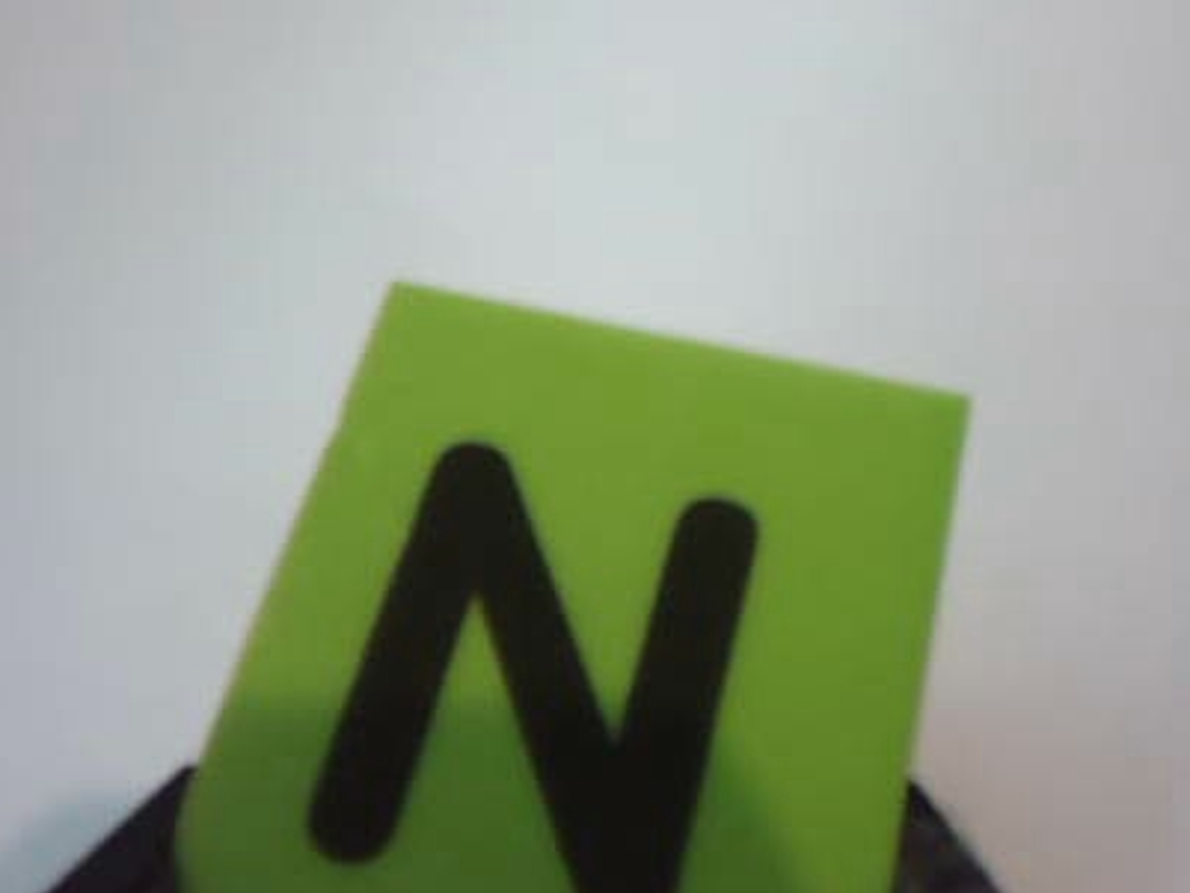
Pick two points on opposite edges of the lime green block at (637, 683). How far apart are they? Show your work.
Real span ~ 4.6 cm
Edges: (261, 611), (911, 736)
Span in pixels = sqrt((911 - 261)**2 + (736 - 611)**2) = 662 px
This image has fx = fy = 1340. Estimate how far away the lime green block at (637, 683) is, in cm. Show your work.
Distance from the camera = focal length * real span / span in pixels = 1340 * 4.6 / 662 = 9.3 cm
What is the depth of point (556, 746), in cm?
8.9
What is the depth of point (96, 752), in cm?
16.9
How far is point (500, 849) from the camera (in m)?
0.09
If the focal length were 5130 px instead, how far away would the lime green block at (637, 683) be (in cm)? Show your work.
Distance from the camera = focal length * real span / span in pixels = 5130 * 4.6 / 662 = 35.6 cm
